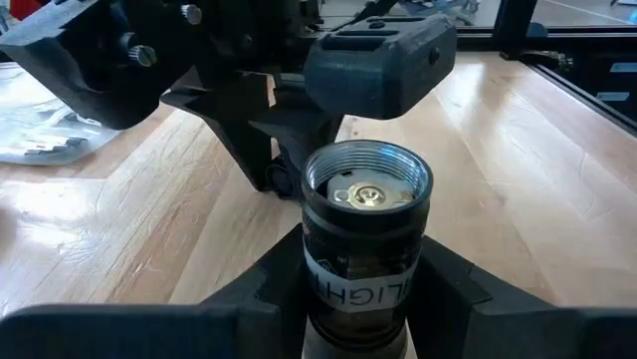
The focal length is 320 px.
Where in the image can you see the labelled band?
[328, 284]

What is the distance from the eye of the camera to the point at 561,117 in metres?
0.285

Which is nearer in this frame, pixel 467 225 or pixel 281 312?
pixel 281 312

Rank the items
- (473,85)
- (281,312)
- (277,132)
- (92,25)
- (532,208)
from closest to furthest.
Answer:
(281,312)
(92,25)
(277,132)
(532,208)
(473,85)

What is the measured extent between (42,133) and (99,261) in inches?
6.66

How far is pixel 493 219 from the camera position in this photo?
0.620ft

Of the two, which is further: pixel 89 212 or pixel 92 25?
pixel 89 212

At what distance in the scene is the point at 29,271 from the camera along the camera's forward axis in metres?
0.169

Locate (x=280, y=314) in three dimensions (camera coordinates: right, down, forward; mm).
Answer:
(-8, 25, 60)

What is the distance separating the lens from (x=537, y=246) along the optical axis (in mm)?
173

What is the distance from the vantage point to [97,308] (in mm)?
35

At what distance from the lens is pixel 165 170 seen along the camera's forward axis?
0.782ft

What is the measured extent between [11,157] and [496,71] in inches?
18.70

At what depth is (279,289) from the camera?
6.3cm

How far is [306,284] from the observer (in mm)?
85

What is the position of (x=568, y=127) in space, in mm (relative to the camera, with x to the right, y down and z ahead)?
(210, -46, 270)

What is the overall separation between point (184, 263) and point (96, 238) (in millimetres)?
62

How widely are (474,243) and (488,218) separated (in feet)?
0.081
